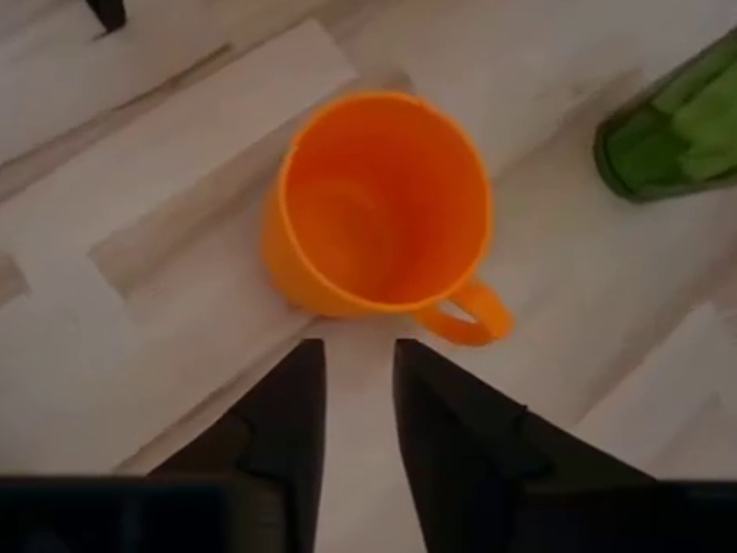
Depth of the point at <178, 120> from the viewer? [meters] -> 0.287 meters.
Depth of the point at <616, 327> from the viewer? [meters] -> 0.352 meters.
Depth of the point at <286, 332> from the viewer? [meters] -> 0.291 meters.
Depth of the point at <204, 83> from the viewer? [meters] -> 0.294 meters.
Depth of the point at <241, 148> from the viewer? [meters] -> 0.295 meters.
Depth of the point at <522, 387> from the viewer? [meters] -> 0.328 meters.
